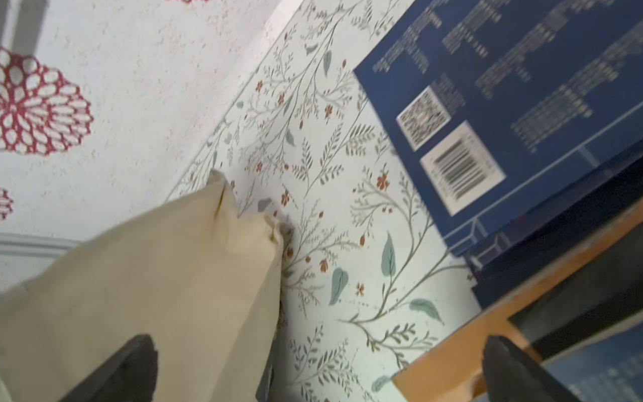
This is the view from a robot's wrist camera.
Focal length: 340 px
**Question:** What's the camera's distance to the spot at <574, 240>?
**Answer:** 15.3 centimeters

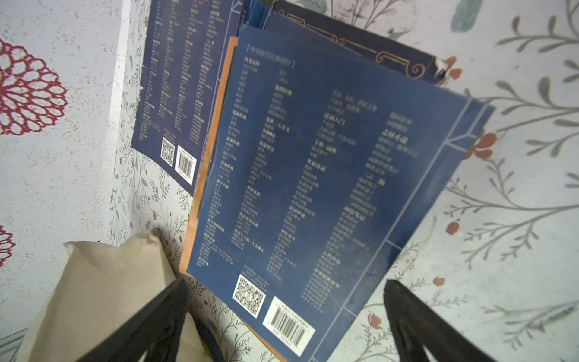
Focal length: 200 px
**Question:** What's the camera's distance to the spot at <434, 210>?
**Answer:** 13.8 centimeters

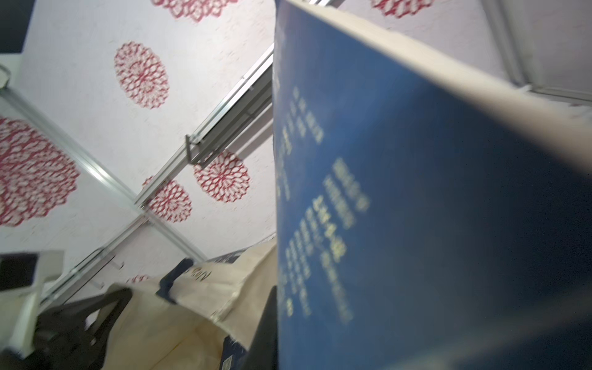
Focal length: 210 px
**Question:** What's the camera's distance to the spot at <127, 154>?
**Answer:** 75.1 centimeters

